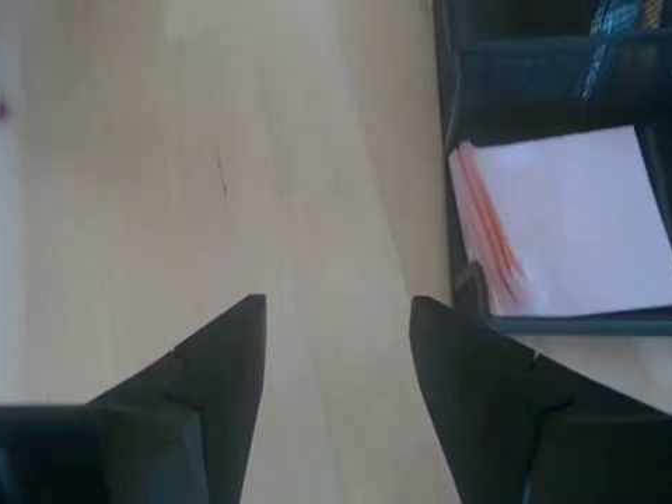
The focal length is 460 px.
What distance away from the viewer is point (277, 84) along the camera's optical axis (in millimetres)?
243

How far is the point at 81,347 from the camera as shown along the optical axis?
0.697ft

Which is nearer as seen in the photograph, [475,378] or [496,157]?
[475,378]

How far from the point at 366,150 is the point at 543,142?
81 millimetres

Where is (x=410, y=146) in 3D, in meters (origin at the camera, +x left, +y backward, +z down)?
(-0.036, -0.228, -0.052)

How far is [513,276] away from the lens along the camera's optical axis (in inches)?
7.17

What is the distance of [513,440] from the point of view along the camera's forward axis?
66 mm

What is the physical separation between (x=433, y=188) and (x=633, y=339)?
104 mm

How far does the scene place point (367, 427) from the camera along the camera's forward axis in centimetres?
19.4

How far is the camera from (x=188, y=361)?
0.07 meters

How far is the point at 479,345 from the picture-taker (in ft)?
0.26

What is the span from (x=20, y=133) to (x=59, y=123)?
26mm

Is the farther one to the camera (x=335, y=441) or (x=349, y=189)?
(x=349, y=189)

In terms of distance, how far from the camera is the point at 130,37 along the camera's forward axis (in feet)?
0.86

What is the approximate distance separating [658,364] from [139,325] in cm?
22.7

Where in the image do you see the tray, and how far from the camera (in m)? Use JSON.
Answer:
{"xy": [665, 185], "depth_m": 0.206}

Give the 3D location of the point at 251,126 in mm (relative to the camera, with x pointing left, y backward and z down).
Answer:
(46, -239, -67)

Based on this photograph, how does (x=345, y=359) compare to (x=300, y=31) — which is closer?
(x=345, y=359)
